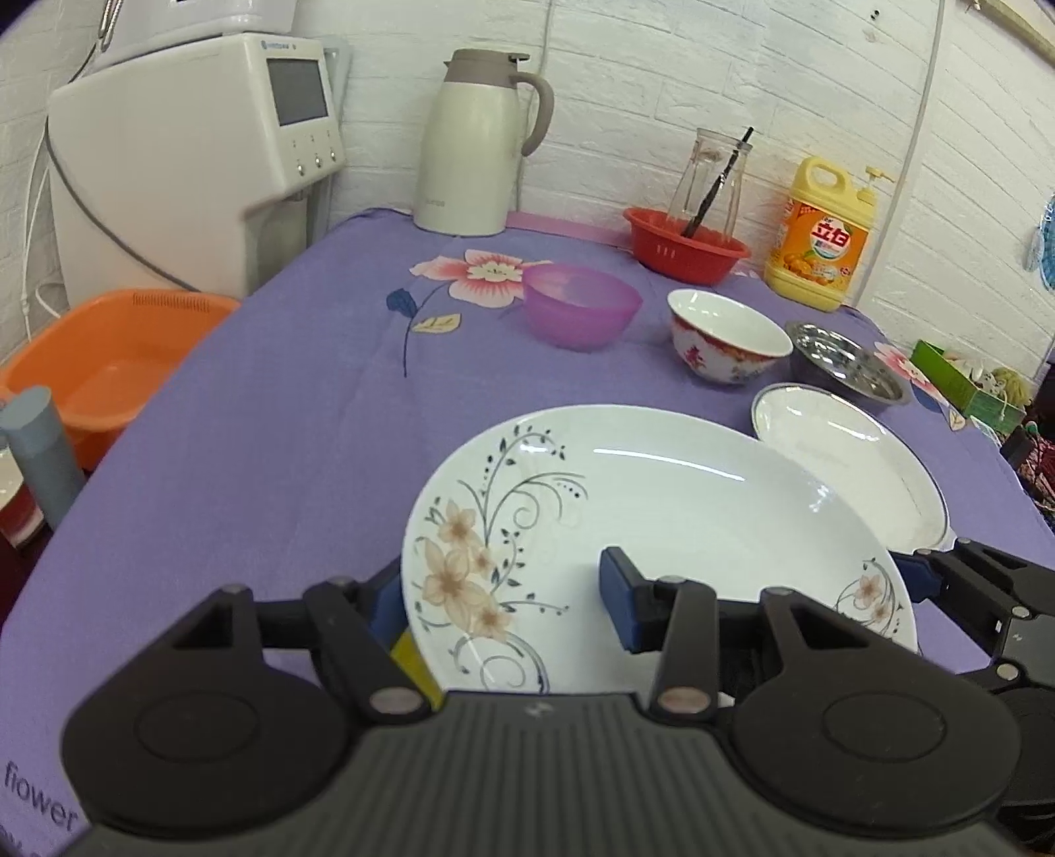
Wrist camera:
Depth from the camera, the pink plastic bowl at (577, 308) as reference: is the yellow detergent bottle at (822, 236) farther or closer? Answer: Farther
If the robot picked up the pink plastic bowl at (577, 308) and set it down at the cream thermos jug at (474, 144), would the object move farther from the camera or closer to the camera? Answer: Farther
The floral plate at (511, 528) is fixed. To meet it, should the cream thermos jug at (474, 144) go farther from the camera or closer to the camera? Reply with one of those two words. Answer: Closer
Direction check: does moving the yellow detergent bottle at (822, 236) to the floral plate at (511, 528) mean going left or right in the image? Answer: Left
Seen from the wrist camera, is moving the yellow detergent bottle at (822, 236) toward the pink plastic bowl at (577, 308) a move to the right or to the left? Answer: Left
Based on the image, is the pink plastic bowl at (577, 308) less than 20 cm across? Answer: Yes
